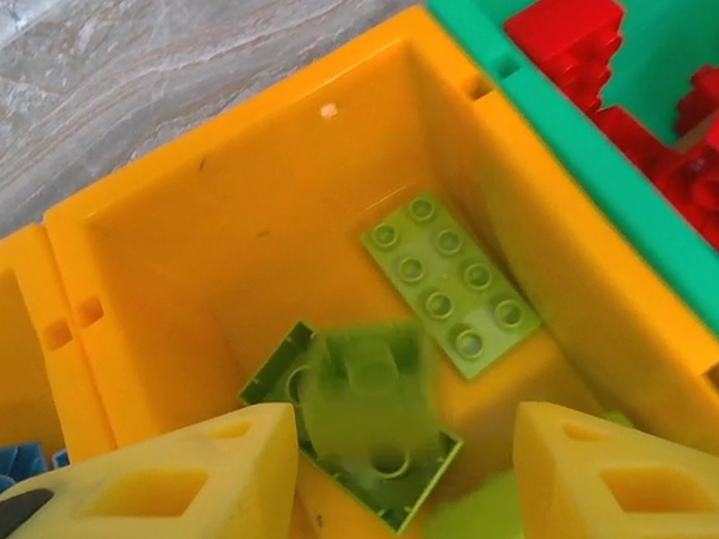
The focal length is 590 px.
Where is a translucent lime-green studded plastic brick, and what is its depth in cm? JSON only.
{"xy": [366, 392], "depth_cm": 17.7}
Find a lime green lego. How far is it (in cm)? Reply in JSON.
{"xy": [475, 314], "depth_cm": 19.3}
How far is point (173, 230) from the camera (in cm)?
16.9
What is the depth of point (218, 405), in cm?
16.4
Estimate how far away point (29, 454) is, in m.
0.190
